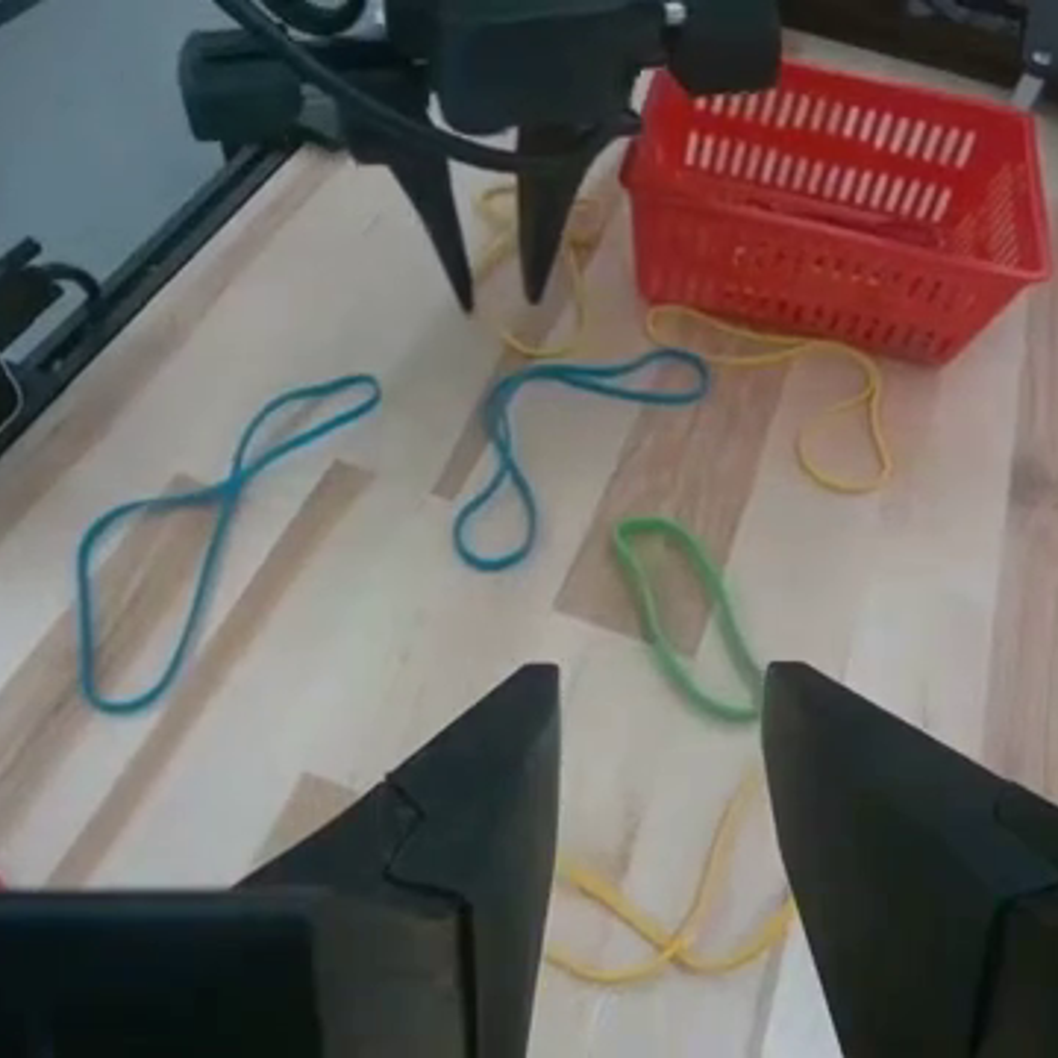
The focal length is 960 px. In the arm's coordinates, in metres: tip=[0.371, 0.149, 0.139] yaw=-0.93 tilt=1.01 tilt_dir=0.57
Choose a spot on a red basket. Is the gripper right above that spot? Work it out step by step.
Red basket: at (836, 192)
Spot straight below the gripper: (547, 990)
Gap right in the image: about 0.120 m
Gap up in the image: about 0.328 m
Image right, in the arm's axes = (cos(yaw), sin(yaw)) = (cos(-0.93), sin(-0.93)) = (0.598, -0.802)
Image up, in the arm's axes = (-sin(yaw), cos(yaw)) = (0.802, 0.598)
Move = gap right * image right + gap up * image up = 0.120 * (0.598, -0.802) + 0.328 * (0.802, 0.598) = (0.335, 0.100) m
Goal = tip + move = (0.371, 0.149) + (0.335, 0.100) = (0.706, 0.249) m
Length of the move = sqrt(0.335^2 + 0.100^2) = 0.350 m
Lined up (within 0.02 m)? 0.350 >= 0.02, so no
